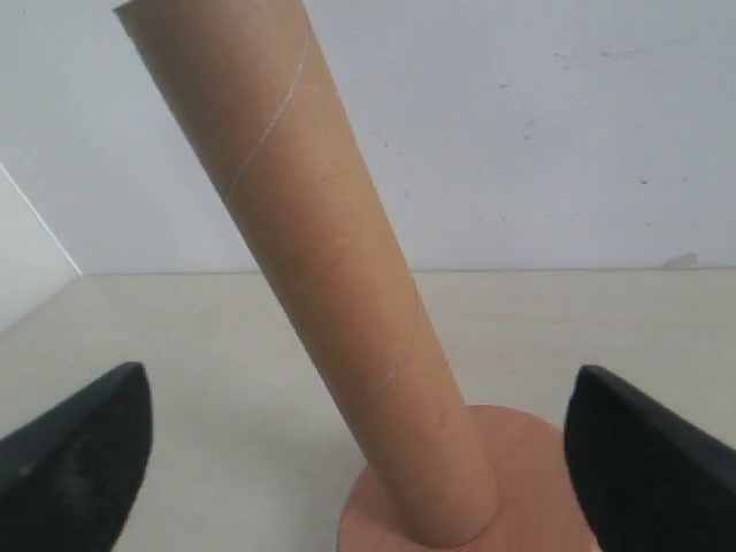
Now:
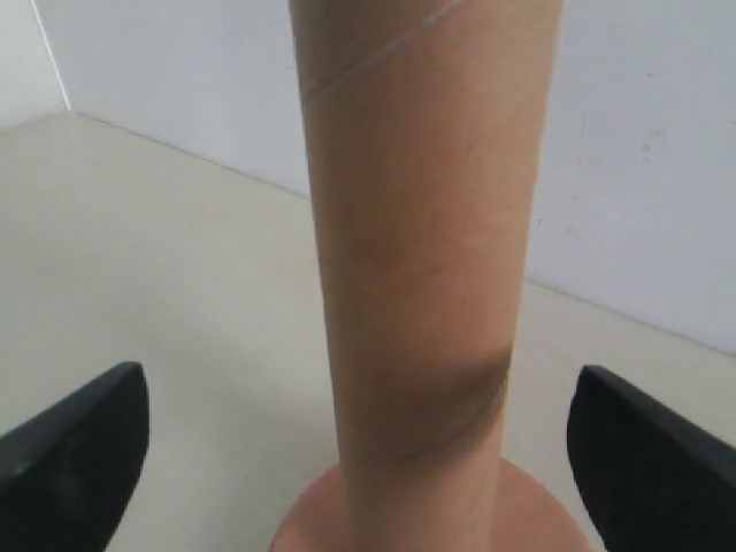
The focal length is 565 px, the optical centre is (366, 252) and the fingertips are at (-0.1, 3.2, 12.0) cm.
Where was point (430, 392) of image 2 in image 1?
[368, 343]
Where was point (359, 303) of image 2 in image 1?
[298, 302]
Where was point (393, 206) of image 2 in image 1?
[288, 239]
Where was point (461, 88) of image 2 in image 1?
[293, 166]
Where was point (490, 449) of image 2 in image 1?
[435, 374]
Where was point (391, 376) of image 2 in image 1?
[338, 341]
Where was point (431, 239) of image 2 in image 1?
[319, 249]
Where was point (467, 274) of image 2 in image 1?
[351, 262]
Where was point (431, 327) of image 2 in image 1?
[346, 300]
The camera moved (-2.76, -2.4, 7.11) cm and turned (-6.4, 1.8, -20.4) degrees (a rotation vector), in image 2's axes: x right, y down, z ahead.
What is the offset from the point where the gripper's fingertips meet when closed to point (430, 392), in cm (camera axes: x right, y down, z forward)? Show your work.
In image 1: (368, 343)
Lens distortion: small
Without the rotation = (368, 343) rotated by (6.4, -1.8, 20.4) degrees = (330, 272)
Parallax in y = 272 - 392 = -120 px
Pixels from centre = 272 - 252 = 20 px
Depth = (focal length * move down - pixels from centre * move ahead) / parallax = (565 * (-2.4) - 20 * 7.11) / (-120) = (-1356 - 142.2) / (-120) = -1498.2 / (-120) = 12.5 cm
Right of the camera = (x - centre x) * depth / focal length = (430 - 366) * 12.5 / 565 = 1.4 cm
Down from the camera = (y - centre y) * depth / focal length = (392 - 252) * 12.5 / 565 = 3.1 cm
From the fingertips = (right, down, depth) - fingertips = (1.4, 3.1, 12.5) - (-0.1, 3.2, 12.0) = (1.5, -0.1, 0.5) cm
Between the fingers? yes
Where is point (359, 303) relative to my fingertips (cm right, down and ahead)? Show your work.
In image 1: (298, 302)
Lens distortion: small
Without the rotation = (298, 302) rotated by (6.4, -1.8, 20.4) degrees = (278, 210)
Parallax in y = 210 - 303 = -93 px
Pixels from centre = 210 - 252 = -42 px
Depth = (focal length * move down - pixels from centre * move ahead) / parallax = (565 * (-2.4) - (-42) * 7.11) / (-93) = (-1356 - (-298.62)) / (-93) = -1057.38 / (-93) = 11.4 cm
Right of the camera = (x - centre x) * depth / focal length = (359 - 366) * 11.4 / 565 = -0.1 cm
Down from the camera = (y - centre y) * depth / focal length = (303 - 252) * 11.4 / 565 = 1.0 cm
From the fingertips = (right, down, depth) - fingertips = (-0.1, 1.0, 11.4) - (-0.1, 3.2, 12.0) = (0.0, -2.2, -0.6) cm
Between the fingers? no
